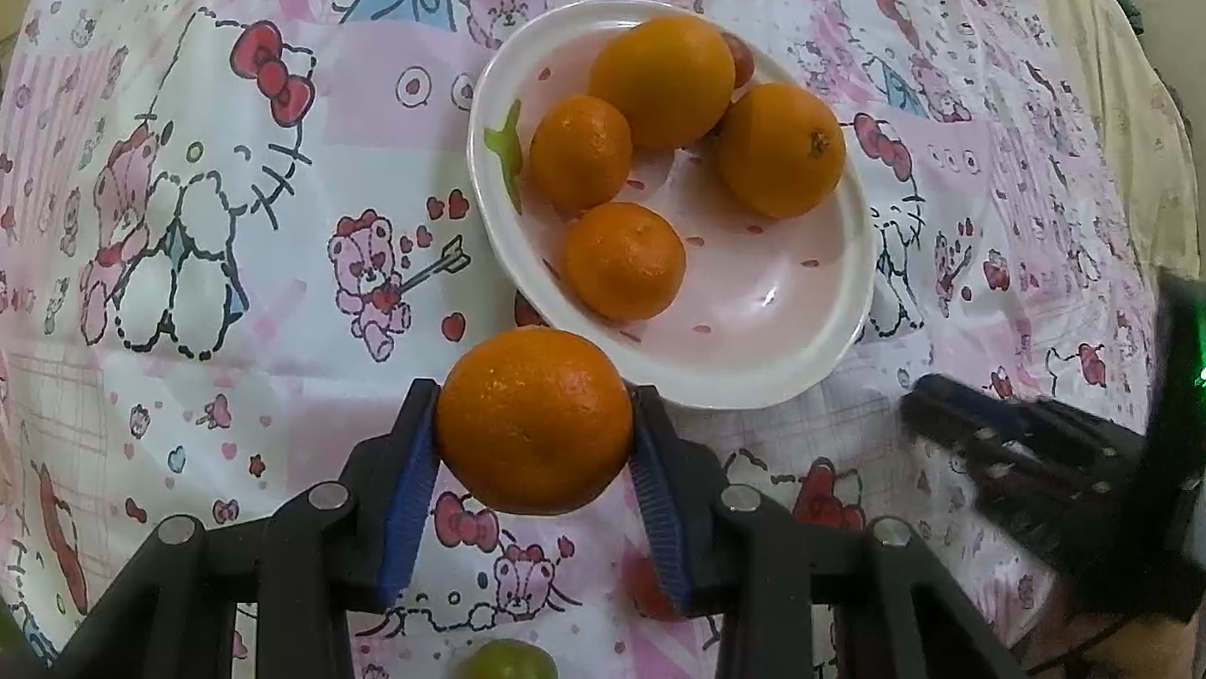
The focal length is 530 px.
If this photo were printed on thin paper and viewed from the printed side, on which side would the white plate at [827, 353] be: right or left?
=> right
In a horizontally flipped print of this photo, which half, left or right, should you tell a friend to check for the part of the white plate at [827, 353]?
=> left
